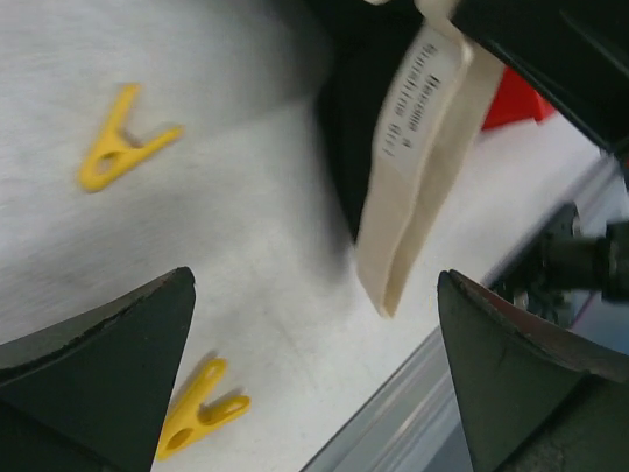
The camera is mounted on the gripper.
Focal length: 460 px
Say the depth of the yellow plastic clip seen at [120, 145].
Around 9.2 in.
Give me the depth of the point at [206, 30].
Approximately 10.7 in.
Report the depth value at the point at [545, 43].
It's about 5.9 in away.
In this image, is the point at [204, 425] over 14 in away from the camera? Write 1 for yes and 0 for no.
0
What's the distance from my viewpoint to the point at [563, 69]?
It's about 6.0 in away.
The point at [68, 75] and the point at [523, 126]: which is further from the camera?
Looks like the point at [523, 126].
